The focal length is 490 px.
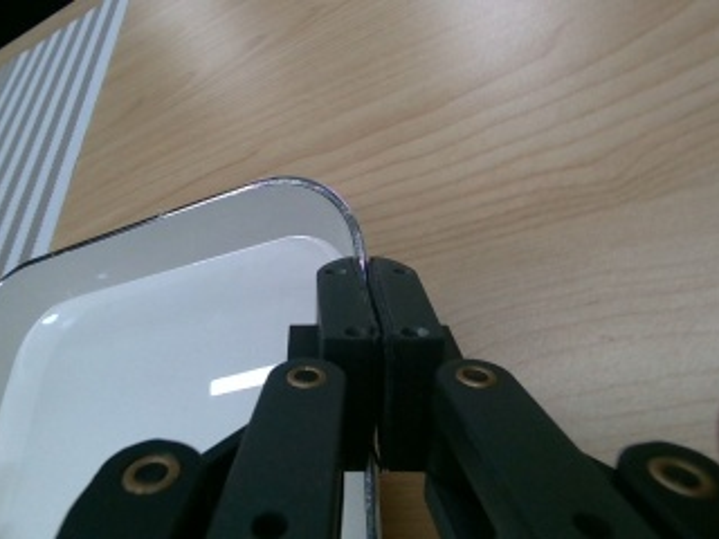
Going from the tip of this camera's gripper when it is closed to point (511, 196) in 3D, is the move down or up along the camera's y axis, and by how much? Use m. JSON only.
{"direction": "up", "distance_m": 0.030}

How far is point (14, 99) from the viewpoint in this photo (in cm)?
40.5

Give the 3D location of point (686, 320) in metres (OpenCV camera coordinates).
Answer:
(0.079, 0.012, 0.124)

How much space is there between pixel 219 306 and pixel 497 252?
0.322ft

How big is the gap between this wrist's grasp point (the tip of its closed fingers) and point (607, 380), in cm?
6.5

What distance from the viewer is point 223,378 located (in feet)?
0.532

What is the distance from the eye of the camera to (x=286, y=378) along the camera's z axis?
6.9 centimetres

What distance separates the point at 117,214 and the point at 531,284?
0.207 m

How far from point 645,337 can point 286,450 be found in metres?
0.105

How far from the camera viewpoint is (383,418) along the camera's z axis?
7.9cm

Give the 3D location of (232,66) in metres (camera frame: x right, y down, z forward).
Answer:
(-0.073, -0.116, 0.273)

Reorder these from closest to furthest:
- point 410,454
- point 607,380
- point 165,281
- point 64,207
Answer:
1. point 410,454
2. point 607,380
3. point 165,281
4. point 64,207

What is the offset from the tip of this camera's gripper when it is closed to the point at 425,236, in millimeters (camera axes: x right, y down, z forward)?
(22, -17, 52)

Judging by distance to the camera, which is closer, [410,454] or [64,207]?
[410,454]

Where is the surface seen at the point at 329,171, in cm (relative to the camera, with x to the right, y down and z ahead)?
(-1.3, -4.0, 19.9)

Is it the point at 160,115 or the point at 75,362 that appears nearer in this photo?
the point at 75,362

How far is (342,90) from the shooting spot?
221mm

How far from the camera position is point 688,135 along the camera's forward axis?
14.7cm

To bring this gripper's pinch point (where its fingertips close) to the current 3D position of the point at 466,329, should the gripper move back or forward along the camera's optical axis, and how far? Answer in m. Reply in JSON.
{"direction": "forward", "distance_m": 0.031}

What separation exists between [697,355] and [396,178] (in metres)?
0.105

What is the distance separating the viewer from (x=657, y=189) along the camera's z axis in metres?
0.142

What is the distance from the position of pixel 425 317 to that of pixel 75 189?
27.4 centimetres

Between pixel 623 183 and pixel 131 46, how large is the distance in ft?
1.152

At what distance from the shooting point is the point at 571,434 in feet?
0.398

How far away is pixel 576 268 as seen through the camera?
14.1cm

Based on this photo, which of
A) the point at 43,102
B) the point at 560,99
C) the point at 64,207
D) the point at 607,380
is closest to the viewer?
the point at 607,380

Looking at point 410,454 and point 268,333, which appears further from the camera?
point 268,333
